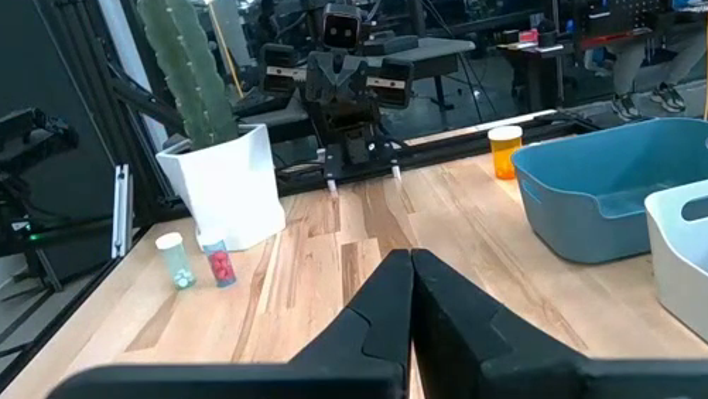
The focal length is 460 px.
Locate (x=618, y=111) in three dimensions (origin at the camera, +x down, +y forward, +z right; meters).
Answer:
(-0.638, 3.210, 1.911)

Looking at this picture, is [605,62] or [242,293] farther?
[605,62]

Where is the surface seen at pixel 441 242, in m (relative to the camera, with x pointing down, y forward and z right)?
(0.048, 0.506, 0.097)

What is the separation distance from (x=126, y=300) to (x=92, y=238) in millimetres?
304

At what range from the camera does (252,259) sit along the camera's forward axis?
570 millimetres

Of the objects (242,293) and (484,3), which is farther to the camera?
(484,3)

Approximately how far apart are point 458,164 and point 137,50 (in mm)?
3308

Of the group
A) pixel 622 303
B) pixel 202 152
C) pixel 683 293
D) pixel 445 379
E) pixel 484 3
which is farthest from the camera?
pixel 484 3

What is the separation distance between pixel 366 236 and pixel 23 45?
9.795 ft

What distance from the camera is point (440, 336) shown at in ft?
0.246

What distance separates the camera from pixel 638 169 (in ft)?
1.641

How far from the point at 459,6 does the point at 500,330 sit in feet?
12.469

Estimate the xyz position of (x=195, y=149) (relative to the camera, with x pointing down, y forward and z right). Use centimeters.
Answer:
(-6.4, 59.2, -20.2)

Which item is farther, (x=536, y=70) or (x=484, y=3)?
(x=484, y=3)

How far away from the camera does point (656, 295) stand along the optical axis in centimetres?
35.3

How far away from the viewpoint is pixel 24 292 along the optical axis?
271.1 cm

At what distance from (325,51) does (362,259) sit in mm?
268

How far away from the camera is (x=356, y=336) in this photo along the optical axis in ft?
0.213

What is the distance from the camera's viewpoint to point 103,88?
689 millimetres

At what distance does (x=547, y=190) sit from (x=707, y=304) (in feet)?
0.475

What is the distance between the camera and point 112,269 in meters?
0.630

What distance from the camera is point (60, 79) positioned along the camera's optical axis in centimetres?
276.2

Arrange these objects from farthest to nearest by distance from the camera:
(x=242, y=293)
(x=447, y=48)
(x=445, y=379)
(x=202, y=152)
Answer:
(x=447, y=48), (x=202, y=152), (x=242, y=293), (x=445, y=379)
